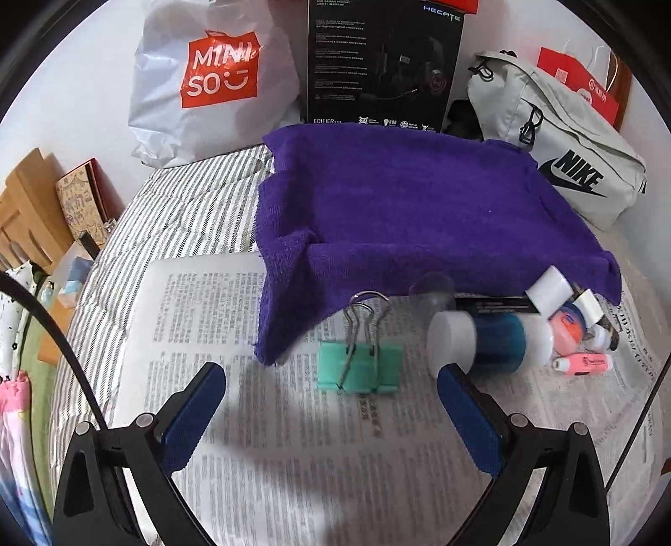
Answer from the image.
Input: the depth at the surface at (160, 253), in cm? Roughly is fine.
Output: approximately 18 cm
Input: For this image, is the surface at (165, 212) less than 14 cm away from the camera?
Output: nope
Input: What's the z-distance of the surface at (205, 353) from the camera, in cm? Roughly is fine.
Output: approximately 13 cm
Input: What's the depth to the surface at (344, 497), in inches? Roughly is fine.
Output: approximately 4 in
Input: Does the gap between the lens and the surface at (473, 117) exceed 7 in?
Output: yep
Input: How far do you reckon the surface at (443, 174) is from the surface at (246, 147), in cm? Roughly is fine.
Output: approximately 25 cm
